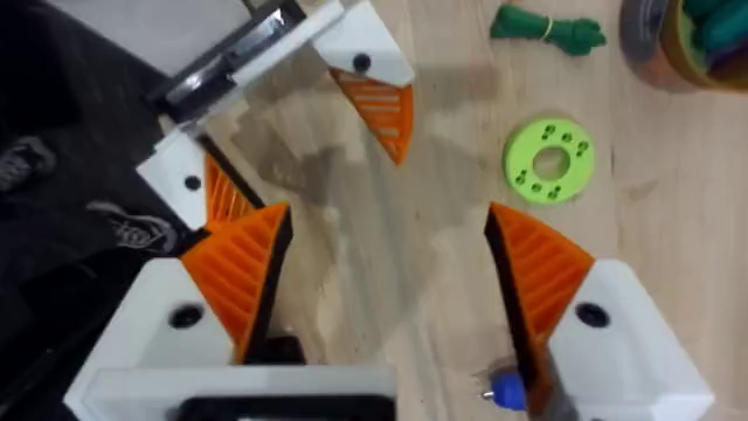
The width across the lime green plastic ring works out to 3.5 inches.
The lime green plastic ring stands 0.8 inches high.
